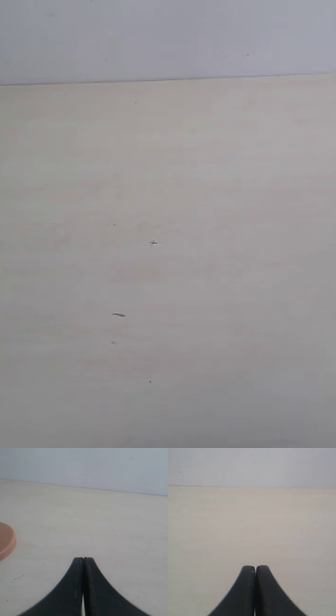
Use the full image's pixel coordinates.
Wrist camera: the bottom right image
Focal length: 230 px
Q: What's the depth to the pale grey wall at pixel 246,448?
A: About 24.7 in
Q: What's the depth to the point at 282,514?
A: About 22.3 in
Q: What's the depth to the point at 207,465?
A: About 25.6 in
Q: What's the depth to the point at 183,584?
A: About 14.4 in
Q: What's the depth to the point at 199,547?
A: About 17.3 in
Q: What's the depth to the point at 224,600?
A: About 3.3 in
